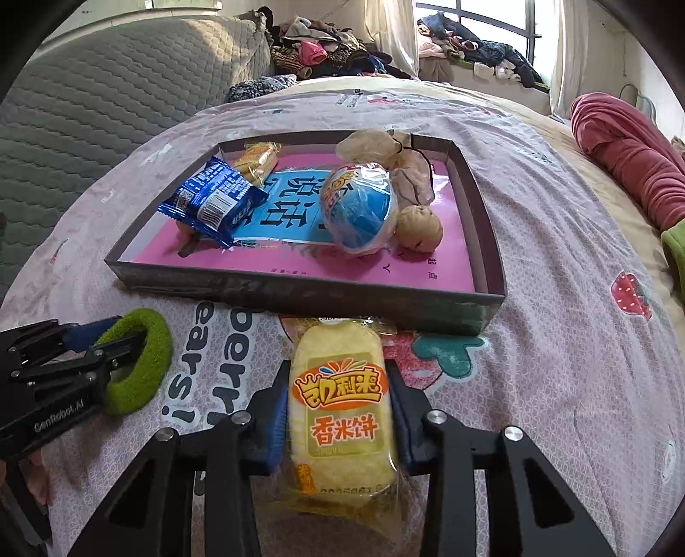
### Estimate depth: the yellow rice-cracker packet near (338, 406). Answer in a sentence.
That's 0.089 metres.

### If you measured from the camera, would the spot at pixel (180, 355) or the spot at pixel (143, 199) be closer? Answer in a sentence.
The closer one is the spot at pixel (180, 355).

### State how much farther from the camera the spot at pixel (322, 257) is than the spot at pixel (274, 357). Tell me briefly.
0.041 metres.

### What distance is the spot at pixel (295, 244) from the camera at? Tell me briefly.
Approximately 0.186 metres.

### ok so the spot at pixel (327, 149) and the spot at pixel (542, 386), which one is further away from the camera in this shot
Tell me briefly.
Looks like the spot at pixel (327, 149).

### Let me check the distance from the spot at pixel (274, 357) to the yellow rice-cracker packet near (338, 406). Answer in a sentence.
That's roughly 0.058 metres.

